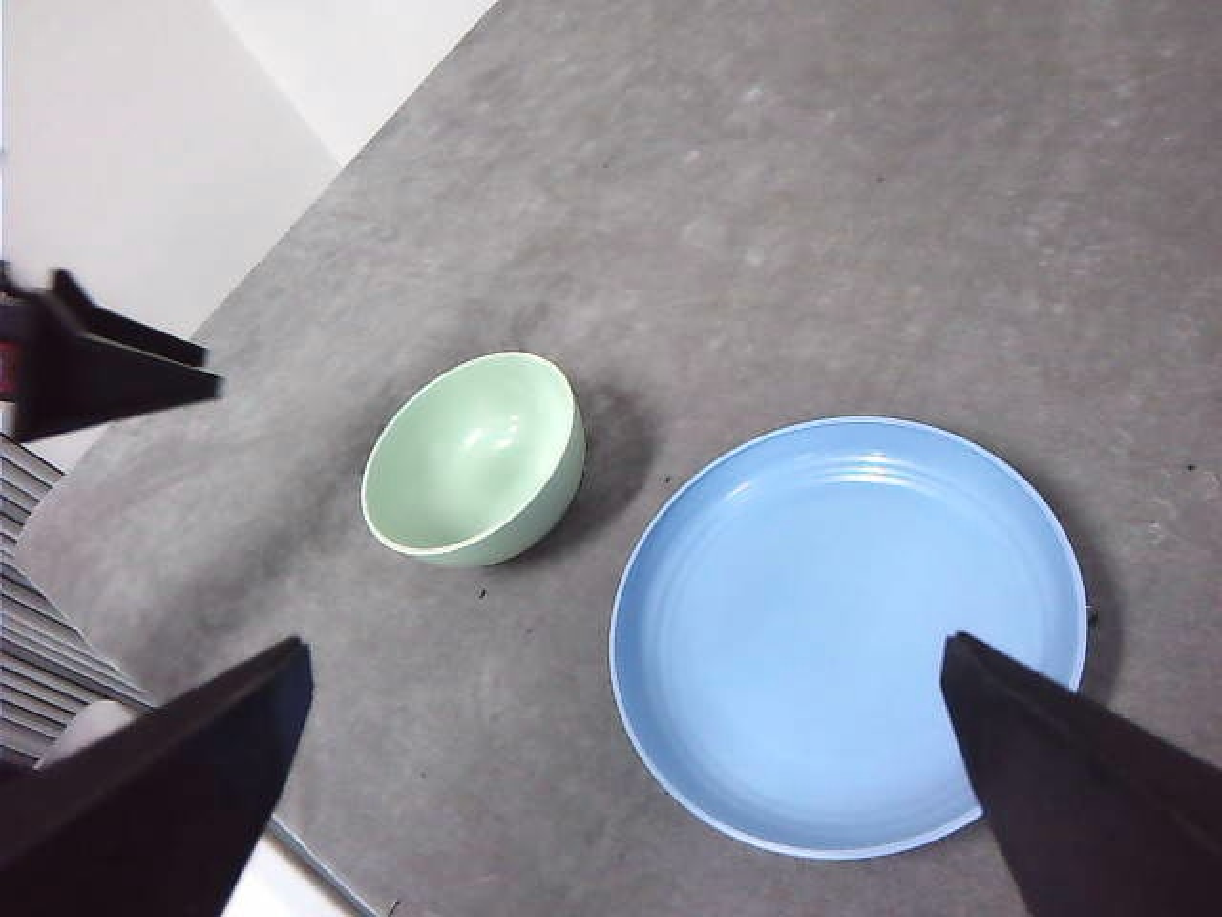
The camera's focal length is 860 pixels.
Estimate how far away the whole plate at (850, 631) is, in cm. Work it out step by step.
True span ≈ 19.5 cm
Edge pixels: (701, 818), (983, 449)
Span in pixels = sqrt((983 - 701)^2 + (818 - 449)^2) = 464 px
Distance from the camera = focal length * true span / span in pixels = 860 * 19.5 / 464 = 36.1 cm
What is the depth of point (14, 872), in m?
0.071
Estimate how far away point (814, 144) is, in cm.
58.5
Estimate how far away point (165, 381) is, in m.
0.405
